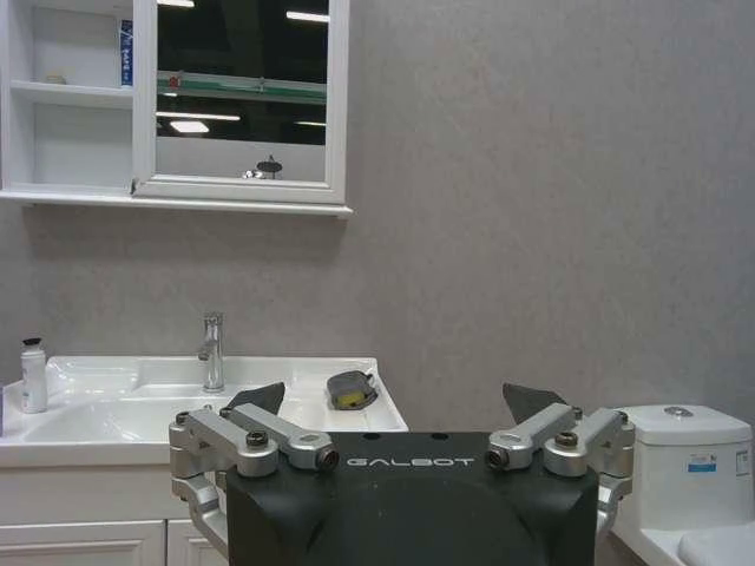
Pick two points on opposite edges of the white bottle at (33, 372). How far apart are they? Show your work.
Physical size: about 15.6 cm
Edges: (33, 338), (35, 413)
Size in the image = sqrt((35 - 33)^2 + (413 - 338)^2) = 75 px
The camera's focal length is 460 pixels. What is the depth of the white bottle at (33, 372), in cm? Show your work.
Distance = focal length * physical size / size in the image = 460 * 15.6 / 75 = 95.7 cm
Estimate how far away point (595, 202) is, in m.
1.287
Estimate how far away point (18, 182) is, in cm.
101.6
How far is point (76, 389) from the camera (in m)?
1.057
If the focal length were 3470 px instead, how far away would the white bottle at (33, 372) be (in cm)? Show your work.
Distance = focal length * physical size / size in the image = 3470 * 15.6 / 75 = 721.8 cm
